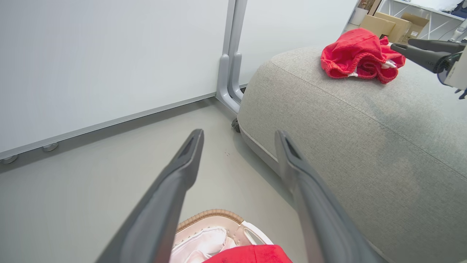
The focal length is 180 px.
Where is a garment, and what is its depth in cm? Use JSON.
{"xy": [359, 57], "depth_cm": 33.8}
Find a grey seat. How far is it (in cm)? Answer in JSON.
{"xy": [378, 133], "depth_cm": 30.0}
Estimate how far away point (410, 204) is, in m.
0.28
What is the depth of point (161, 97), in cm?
58.8
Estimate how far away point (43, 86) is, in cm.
36.8
